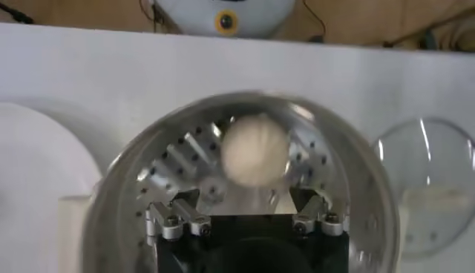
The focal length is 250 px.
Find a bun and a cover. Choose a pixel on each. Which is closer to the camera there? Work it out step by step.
Bun: at (254, 150), depth ~ 23.6 cm
Cover: at (430, 185), depth ~ 48.4 cm
Depths: 23.6 < 48.4
Closer: bun
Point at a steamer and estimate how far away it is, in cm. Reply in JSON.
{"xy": [349, 179], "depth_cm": 28.5}
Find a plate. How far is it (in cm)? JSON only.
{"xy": [37, 179], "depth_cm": 38.9}
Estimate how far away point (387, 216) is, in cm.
23.8
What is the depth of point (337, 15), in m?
1.191
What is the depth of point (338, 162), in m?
0.291
